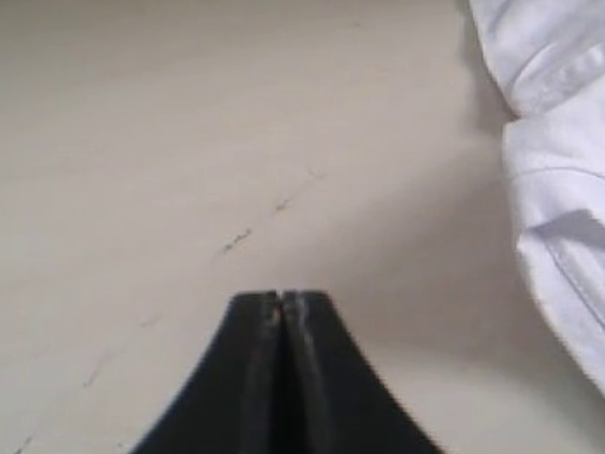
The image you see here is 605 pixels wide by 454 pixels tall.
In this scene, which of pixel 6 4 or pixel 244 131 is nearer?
pixel 244 131

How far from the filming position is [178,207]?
0.38 m

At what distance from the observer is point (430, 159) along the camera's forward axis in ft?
1.21

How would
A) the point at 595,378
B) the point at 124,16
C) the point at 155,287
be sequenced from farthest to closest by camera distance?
the point at 124,16 → the point at 155,287 → the point at 595,378

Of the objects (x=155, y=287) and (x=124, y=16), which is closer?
(x=155, y=287)

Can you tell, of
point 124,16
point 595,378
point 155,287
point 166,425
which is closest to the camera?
point 166,425

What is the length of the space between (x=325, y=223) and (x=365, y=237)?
0.02m

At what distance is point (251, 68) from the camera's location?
0.44m

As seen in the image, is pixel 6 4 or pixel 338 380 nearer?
pixel 338 380

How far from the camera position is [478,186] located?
0.35m

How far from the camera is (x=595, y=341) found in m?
0.28

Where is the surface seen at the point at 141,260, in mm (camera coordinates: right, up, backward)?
(-67, -14, -359)

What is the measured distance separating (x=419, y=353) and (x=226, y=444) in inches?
9.01

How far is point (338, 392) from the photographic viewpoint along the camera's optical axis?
91 millimetres

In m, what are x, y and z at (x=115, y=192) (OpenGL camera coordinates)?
(-0.086, 0.016, -0.390)

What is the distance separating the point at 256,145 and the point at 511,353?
156 millimetres

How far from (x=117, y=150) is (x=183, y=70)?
0.208 ft

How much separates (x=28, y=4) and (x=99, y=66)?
0.10 m

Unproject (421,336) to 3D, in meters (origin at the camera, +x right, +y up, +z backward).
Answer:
(0.042, -0.038, -0.309)

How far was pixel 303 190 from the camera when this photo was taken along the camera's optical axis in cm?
36.9

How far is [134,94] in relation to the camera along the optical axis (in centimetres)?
43.8

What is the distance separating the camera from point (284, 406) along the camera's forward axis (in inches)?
3.94

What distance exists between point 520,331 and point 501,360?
0.043ft
